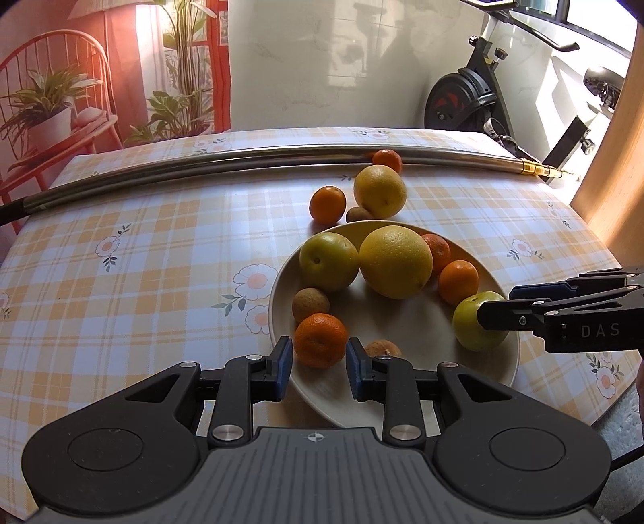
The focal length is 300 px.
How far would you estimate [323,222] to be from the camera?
0.298 m

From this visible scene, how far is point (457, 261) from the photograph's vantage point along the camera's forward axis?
0.767ft

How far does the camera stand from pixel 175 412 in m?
0.065

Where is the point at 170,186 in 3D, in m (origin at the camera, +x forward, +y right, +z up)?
(0.344, -0.187, 0.111)

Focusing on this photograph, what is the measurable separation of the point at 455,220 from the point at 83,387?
0.417m

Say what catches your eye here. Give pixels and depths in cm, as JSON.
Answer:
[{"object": "mandarin", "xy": [320, 340], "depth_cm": 18.5}, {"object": "plate", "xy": [509, 364], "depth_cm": 18.8}]

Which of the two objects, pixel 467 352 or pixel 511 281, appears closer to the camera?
pixel 467 352

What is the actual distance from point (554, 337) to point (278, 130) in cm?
49.8

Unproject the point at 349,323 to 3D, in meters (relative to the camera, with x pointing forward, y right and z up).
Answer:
(0.227, 0.025, -0.038)

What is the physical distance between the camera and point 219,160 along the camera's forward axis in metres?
0.351

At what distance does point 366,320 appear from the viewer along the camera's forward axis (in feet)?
0.754

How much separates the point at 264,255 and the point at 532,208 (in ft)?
1.347

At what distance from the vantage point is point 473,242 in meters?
0.312

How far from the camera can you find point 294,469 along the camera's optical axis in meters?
0.050

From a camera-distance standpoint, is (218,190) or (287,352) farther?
(218,190)

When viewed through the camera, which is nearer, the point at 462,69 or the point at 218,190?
the point at 218,190

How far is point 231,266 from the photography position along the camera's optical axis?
26.5 centimetres

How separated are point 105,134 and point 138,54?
26.9 centimetres
